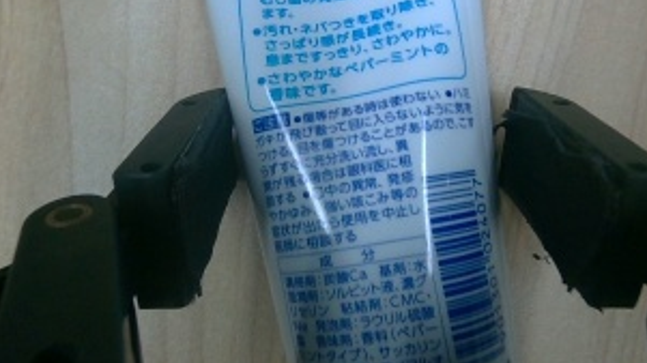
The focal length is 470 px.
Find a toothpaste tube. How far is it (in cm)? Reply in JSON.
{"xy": [364, 138], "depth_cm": 8.3}
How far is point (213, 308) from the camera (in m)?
0.110
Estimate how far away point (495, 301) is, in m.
0.084
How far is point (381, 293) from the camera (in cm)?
8.1
